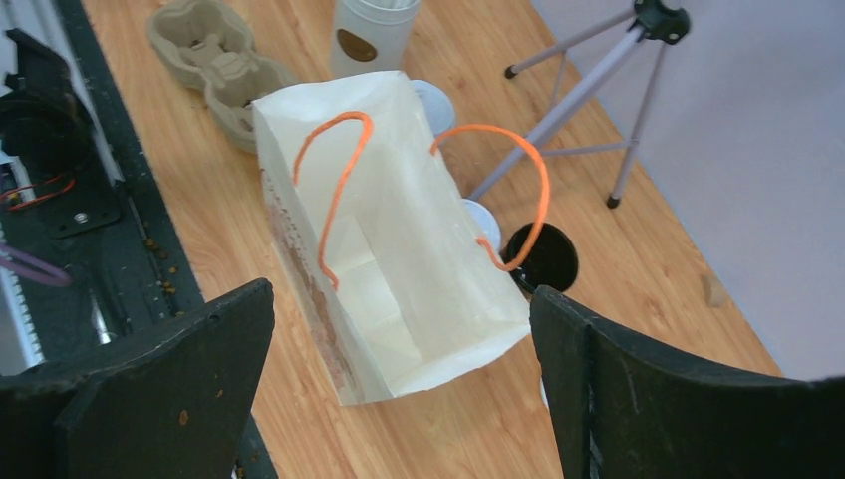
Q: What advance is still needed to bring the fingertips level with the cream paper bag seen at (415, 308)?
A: Roughly 16.6 centimeters ahead of the tips.
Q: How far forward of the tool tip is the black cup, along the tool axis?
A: Still 23.0 centimeters.
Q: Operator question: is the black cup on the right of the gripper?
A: Yep
